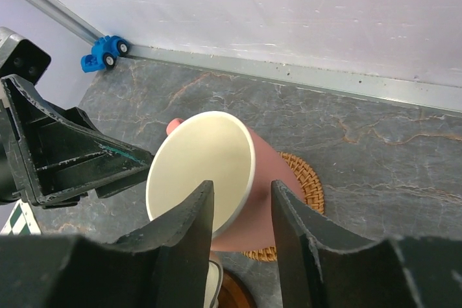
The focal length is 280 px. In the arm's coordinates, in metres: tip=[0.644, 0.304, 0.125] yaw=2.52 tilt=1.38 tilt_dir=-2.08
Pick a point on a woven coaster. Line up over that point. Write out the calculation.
Woven coaster: at (306, 176)
Where the gripper would land: (306, 224)
Error right in the picture: about 0.006 m
Error up in the picture: about 0.038 m
Picture right, in the arm's axes = (cos(yaw), sin(yaw)) = (cos(2.52), sin(2.52)) = (-0.813, 0.582)
Picture up, in the arm's axes = (-sin(yaw), cos(yaw)) = (-0.582, -0.813)
Move = error right * picture right + error up * picture up = 0.006 * (-0.813, 0.582) + 0.038 * (-0.582, -0.813) = (-0.027, -0.027) m
Goal = tip + move = (0.644, 0.304) + (-0.027, -0.027) = (0.617, 0.277) m
Length of the move = sqrt((-0.027)^2 + (-0.027)^2) = 0.038 m
Lined up already (within 0.02 m)? 0.038 >= 0.02, so no
